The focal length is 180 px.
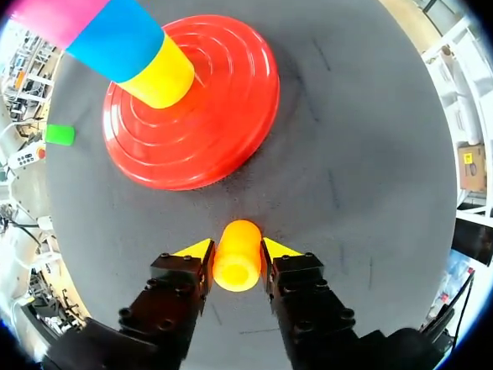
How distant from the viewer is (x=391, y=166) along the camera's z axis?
0.383 ft

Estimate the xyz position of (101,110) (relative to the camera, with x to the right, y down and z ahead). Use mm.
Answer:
(-181, -91, 150)

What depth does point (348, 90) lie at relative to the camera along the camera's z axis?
0.12 meters

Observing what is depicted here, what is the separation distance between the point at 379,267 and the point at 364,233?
48mm

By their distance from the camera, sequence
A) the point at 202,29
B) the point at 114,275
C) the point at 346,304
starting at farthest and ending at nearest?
1. the point at 114,275
2. the point at 346,304
3. the point at 202,29

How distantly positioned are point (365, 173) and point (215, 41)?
6.39 inches

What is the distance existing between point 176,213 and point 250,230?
66 mm

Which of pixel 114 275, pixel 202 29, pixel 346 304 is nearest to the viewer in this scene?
pixel 202 29

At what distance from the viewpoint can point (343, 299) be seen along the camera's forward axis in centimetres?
12.9

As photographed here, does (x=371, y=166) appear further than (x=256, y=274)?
Yes

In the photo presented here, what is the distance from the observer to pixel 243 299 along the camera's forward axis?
0.461 feet

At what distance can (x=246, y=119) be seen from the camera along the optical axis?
109 millimetres

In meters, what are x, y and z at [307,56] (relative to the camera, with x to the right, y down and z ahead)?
(0.055, -0.112, 0.120)

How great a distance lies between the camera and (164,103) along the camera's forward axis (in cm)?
10.9

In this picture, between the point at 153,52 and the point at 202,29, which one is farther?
the point at 202,29

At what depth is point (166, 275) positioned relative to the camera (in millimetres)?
68

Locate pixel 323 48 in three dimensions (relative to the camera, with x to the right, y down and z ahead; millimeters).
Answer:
(72, -125, 117)

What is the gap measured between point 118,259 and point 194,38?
246mm

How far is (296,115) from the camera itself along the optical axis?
0.412 ft

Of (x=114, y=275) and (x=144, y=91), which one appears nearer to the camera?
(x=144, y=91)

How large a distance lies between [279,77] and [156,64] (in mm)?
96

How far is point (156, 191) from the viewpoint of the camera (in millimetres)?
144

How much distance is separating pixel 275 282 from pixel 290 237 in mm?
62
